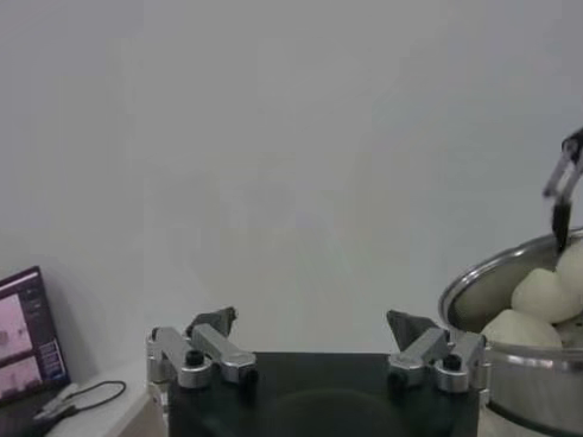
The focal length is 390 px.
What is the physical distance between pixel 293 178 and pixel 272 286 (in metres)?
0.204

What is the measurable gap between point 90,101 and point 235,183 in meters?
0.320

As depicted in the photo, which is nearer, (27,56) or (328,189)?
(328,189)

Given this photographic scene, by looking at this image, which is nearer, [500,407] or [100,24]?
[500,407]

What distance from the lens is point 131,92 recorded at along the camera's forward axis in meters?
0.727

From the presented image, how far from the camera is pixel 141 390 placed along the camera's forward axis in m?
0.601

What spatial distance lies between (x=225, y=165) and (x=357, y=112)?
0.255 m

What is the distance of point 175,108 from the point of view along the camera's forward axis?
2.354 ft

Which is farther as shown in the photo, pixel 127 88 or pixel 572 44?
pixel 127 88

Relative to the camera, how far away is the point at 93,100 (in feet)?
2.425

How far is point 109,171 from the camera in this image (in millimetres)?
748

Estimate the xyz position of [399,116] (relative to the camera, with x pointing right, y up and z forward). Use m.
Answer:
(0.183, 0.172, 0.660)

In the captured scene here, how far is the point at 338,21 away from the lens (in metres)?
0.657

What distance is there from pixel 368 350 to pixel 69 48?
0.797m

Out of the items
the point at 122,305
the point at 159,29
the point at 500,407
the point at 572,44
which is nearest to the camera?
the point at 500,407

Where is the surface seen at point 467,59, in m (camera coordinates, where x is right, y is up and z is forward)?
(0.288, 0.259, 0.632)

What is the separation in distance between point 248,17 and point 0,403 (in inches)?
34.06

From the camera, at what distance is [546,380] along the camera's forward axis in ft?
0.889

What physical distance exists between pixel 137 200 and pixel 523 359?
67.1 cm

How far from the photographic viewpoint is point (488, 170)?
648mm

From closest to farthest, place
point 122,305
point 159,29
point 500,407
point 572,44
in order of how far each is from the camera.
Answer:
point 500,407 → point 572,44 → point 159,29 → point 122,305

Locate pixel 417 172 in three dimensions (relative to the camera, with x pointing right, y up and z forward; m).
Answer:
(0.216, 0.078, 0.666)

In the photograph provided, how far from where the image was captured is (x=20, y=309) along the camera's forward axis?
756 mm
